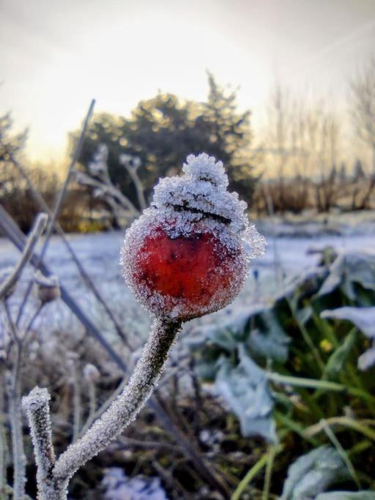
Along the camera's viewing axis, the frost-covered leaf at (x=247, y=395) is 0.395m out.
